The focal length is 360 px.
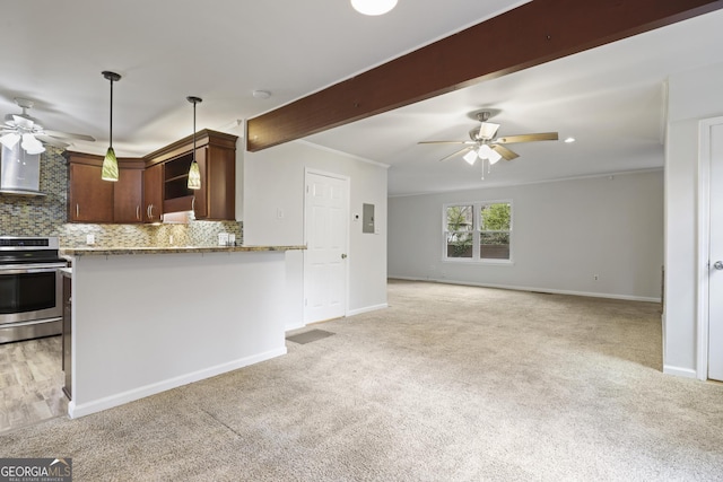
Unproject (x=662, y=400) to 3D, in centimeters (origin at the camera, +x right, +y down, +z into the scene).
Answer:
(217, 115, 261)

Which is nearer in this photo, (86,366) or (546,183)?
(86,366)

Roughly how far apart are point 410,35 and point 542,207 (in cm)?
662

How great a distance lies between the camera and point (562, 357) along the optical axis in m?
3.56

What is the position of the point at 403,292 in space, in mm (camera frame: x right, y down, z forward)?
(895, 1098, 7660)

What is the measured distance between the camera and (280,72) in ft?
9.46

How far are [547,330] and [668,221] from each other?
202 centimetres

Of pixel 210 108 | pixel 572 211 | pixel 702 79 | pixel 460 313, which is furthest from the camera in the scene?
pixel 572 211

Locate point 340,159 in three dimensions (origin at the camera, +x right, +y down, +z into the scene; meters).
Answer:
(-0.30, -1.18, 5.28)

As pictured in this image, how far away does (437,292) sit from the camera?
7.68 m

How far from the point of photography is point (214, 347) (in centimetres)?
304

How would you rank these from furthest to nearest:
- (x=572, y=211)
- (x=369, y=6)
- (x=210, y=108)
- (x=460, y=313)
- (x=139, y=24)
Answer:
(x=572, y=211)
(x=460, y=313)
(x=210, y=108)
(x=139, y=24)
(x=369, y=6)

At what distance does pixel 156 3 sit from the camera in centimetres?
203

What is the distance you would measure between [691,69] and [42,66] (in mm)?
5010

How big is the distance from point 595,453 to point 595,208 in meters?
6.46

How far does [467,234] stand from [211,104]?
23.0 ft

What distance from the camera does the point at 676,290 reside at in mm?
3066

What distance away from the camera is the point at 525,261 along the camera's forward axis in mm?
8117

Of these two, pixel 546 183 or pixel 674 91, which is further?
pixel 546 183

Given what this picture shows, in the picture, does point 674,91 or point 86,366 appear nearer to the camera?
point 86,366

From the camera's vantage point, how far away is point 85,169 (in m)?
4.82

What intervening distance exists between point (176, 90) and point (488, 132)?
10.0 ft

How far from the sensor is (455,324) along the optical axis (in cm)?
490
